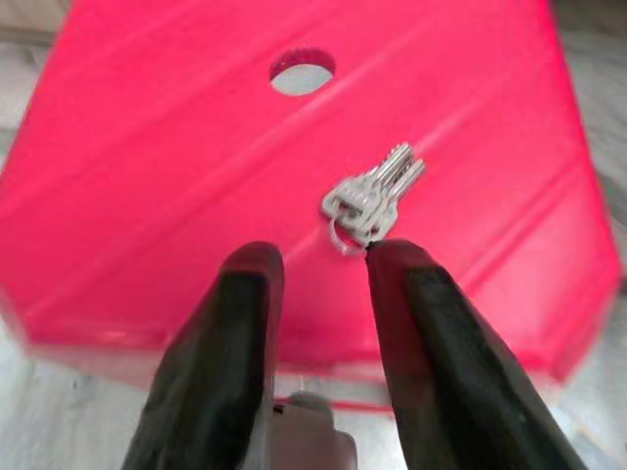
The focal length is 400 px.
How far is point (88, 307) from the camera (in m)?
0.149
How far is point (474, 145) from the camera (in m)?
0.171
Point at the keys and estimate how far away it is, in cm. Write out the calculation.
Pixel: (370, 198)
Opposite edges: (360, 174), (393, 226)
Apparent size = √((393 − 360)² + (226 − 174)²) = 62 px
Real size ≈ 2.6 cm
Distance = focal length × real size ÷ apparent size = 400 × 2.6 ÷ 62 = 16.8 cm
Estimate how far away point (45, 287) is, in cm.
15.2
